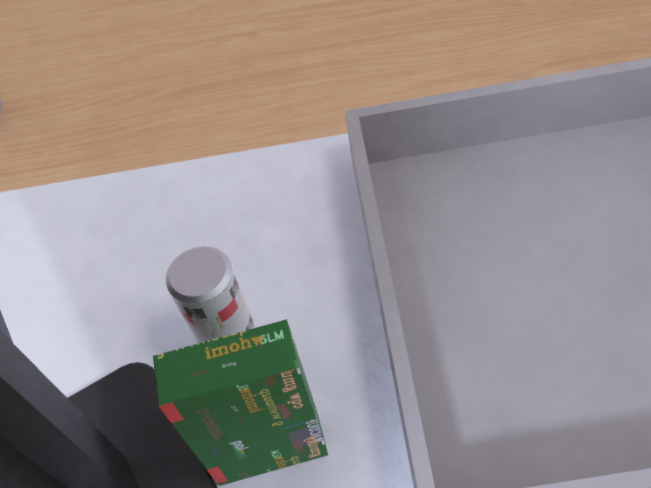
Q: Tell me the distance from the viewpoint to the box at (241,402). Roughly is fine. Reply in plain English.
A: Estimated at 0.51 meters.
Q: How far apart are point (372,483) and point (610,220) in real space, point to point? Roughly is fine. Reply in plain English.
A: Approximately 0.34 meters.
Q: From this vantage point, how far off is the can at (208,294)? Roughly is fine. Reply in plain English.
A: The camera is 0.57 meters from the can at (208,294).
Q: Quick one: depth of point (372,483)? Roughly is fine. Reply in plain English.
A: The depth is 0.61 meters.
